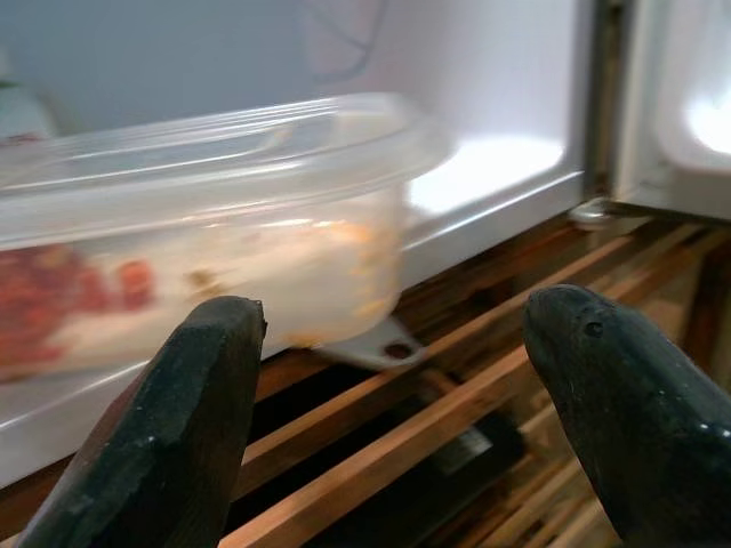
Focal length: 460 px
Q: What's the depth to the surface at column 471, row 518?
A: About 324 millimeters from the camera.
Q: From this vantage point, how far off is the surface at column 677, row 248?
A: I'd estimate 272 millimeters.
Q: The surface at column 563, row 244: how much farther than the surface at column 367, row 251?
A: Looks like 96 millimeters.
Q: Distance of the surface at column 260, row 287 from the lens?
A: 172 millimeters, roughly.
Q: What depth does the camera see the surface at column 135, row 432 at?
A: 57 millimeters from the camera.
